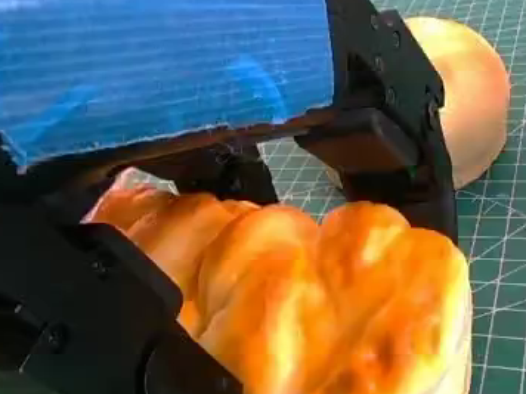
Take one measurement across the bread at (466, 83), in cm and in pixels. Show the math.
Physical size ≈ 5.4 cm
Edge pixels: (447, 19), (491, 164)
Size in the image = √((491 − 447)² + (164 − 19)²) = 152 px
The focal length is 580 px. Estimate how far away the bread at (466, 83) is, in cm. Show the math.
Distance = focal length × physical size ÷ size in the image = 580 × 5.4 ÷ 152 = 20.6 cm
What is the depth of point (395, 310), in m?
0.114
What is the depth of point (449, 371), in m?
0.114
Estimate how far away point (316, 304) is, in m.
0.117
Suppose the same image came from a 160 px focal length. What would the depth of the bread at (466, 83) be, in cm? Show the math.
Distance = focal length × physical size ÷ size in the image = 160 × 5.4 ÷ 152 = 5.7 cm
